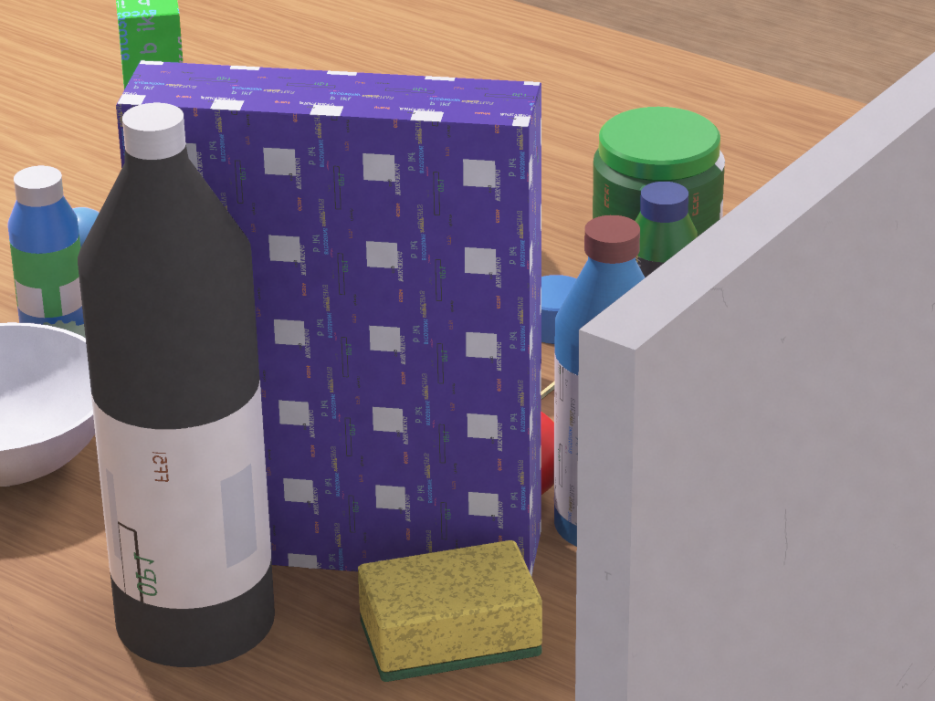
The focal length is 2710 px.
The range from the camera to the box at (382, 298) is 1.43 m.
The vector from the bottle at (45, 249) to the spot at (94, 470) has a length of 0.17 m.
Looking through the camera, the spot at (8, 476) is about 1.57 m away.
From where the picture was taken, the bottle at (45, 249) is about 1.72 m away.
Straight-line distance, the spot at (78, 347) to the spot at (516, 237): 0.37 m.
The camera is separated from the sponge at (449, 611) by 1.44 m.
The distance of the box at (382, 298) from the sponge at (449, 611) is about 0.17 m.
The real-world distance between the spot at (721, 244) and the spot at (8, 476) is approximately 0.80 m.
